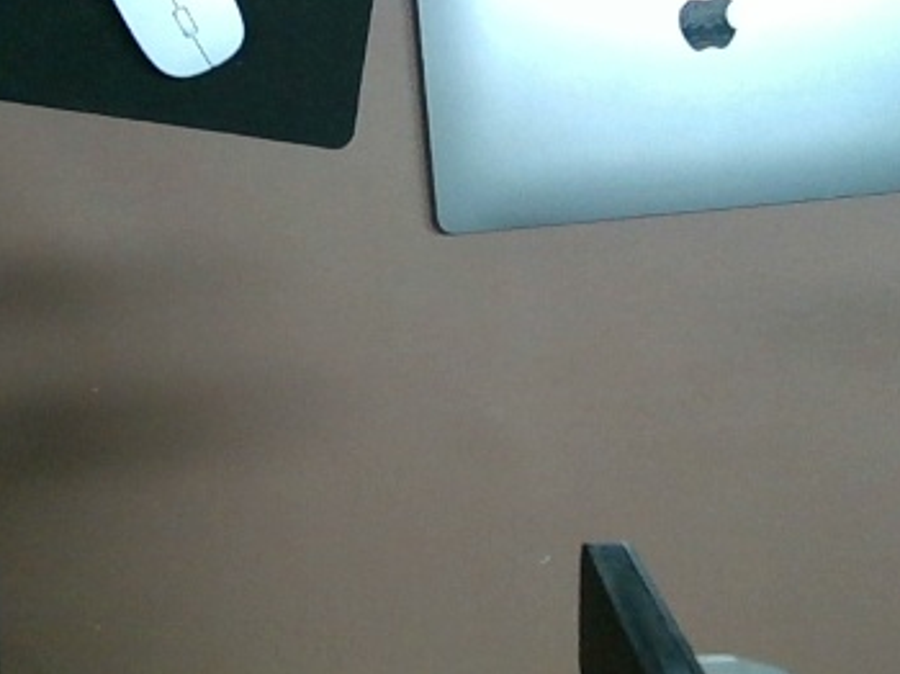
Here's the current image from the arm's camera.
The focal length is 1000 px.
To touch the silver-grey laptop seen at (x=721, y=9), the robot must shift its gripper 20.5 cm right, 12.8 cm up and 37.9 cm forward.
